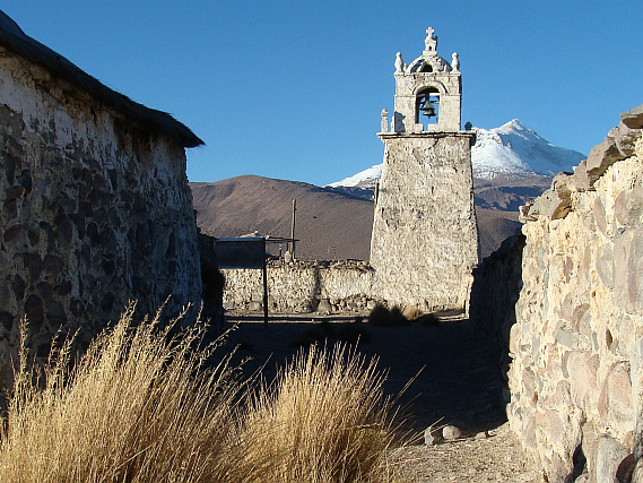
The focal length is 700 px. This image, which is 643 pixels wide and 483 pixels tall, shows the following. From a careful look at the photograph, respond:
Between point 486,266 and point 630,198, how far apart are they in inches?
341

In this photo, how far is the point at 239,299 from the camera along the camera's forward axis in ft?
82.3

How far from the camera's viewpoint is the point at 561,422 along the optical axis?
141 inches

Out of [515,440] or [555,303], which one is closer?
[555,303]

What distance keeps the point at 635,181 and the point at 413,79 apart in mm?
20951

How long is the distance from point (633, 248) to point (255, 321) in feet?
50.3

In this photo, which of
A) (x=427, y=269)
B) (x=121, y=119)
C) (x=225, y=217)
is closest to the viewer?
(x=121, y=119)

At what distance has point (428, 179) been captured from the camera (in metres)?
22.5

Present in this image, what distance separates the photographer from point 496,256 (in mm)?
9427

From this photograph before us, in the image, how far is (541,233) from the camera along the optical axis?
4.63m

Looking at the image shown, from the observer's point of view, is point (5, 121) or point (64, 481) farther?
point (5, 121)

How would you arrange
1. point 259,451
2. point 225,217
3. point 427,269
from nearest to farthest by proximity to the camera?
1. point 259,451
2. point 427,269
3. point 225,217

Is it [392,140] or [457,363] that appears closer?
[457,363]

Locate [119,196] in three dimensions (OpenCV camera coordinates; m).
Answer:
(-1.86, -0.42, 6.48)

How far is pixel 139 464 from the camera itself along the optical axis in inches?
98.9

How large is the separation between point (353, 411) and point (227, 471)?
39.2 inches

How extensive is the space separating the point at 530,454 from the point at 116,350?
265cm

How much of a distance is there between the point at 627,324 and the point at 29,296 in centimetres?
379

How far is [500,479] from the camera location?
4.13m

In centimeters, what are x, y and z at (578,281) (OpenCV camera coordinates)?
(132, 20, 352)

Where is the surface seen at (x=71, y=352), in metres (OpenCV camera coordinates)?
(-1.89, 0.84, 5.35)

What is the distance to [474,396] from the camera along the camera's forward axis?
6.78 m

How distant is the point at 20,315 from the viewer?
4.63 m
